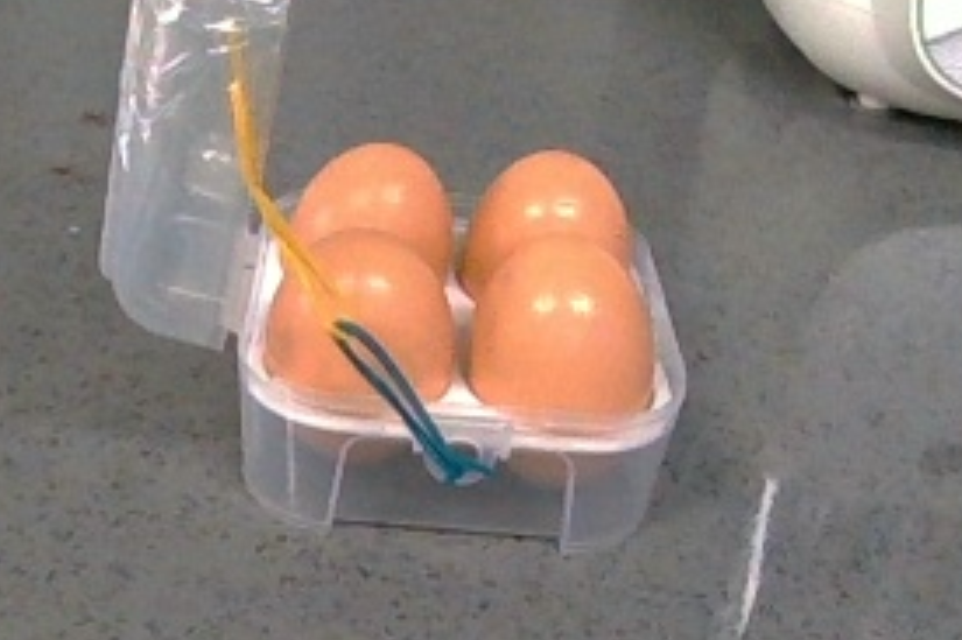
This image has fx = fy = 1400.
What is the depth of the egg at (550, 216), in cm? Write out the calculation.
True size ≈ 3.8 cm
Edge pixels: (471, 233), (622, 201)
Size in pixels = sqrt((622 - 471)^2 + (233 - 201)^2) = 154 px
Depth = focal length * true size / size in pixels = 1400 * 3.8 / 154 = 34.5 cm
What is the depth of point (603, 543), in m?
0.318
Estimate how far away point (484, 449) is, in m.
0.298
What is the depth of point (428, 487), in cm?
31.1
